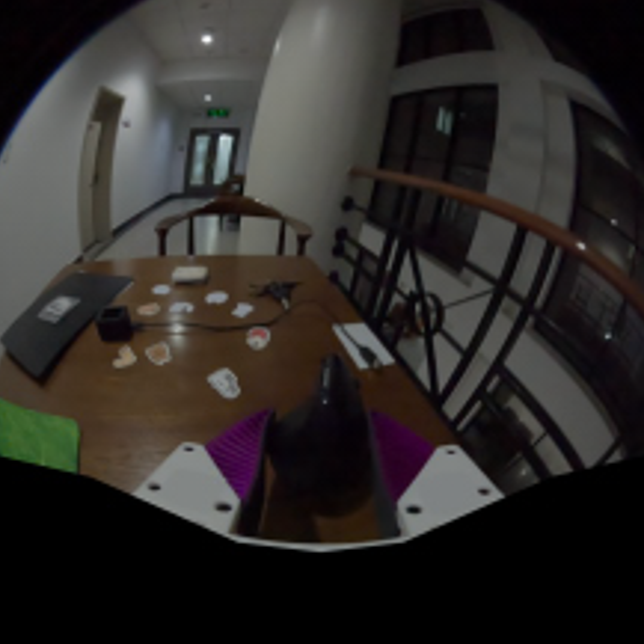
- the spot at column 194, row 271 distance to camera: 17.8 inches.
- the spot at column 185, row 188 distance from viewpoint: 207.1 inches.
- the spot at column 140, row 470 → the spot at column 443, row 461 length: 9.1 inches.
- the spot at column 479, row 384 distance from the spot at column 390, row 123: 242.3 inches.
